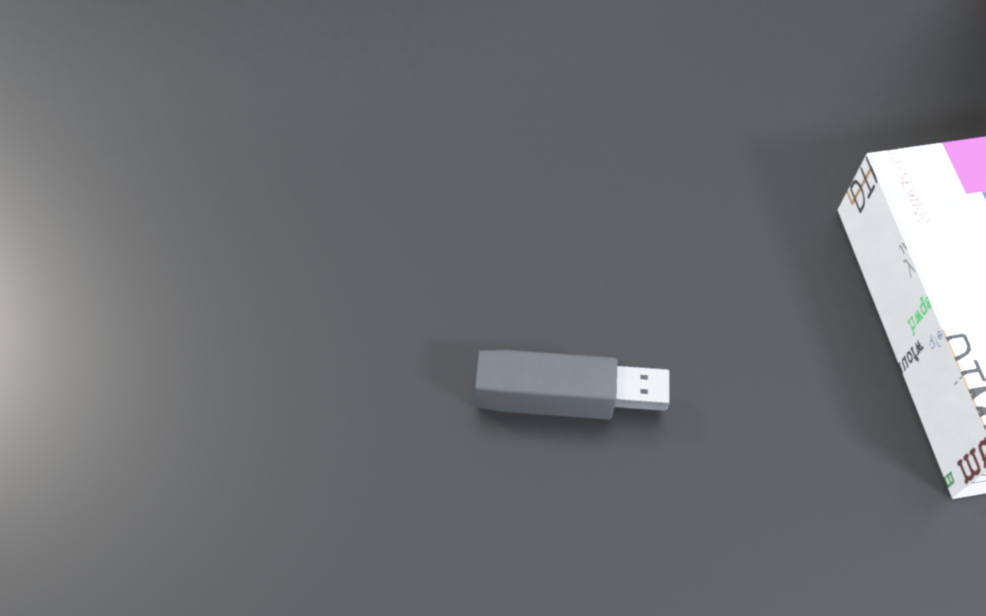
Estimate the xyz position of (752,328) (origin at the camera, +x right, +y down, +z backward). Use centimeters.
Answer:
(6.3, 0.5, -24.8)

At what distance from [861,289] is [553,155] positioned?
85 mm

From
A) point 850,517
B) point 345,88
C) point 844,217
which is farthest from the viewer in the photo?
point 345,88

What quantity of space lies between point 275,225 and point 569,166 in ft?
0.256

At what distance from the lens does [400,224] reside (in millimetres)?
263

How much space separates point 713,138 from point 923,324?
7.8cm

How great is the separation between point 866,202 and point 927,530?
3.04 inches

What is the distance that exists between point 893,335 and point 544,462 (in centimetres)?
8.9

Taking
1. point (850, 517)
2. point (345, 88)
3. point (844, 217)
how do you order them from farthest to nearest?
point (345, 88)
point (844, 217)
point (850, 517)

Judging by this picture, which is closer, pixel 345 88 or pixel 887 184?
pixel 887 184

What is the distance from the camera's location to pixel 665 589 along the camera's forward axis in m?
0.218

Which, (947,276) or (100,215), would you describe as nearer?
(947,276)

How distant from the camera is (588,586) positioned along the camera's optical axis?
0.717 feet

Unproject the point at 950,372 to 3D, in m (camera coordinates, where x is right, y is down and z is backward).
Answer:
(0.098, 0.014, -0.219)

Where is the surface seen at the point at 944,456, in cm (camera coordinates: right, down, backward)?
(10.0, 3.3, -22.7)

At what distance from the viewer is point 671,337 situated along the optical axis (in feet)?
0.810

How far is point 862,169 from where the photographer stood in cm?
24.6

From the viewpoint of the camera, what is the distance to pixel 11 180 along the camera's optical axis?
0.269 meters

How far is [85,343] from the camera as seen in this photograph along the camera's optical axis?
0.809 feet

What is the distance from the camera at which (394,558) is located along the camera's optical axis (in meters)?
0.221

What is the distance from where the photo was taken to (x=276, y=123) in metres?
0.278

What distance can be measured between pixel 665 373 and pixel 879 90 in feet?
0.372
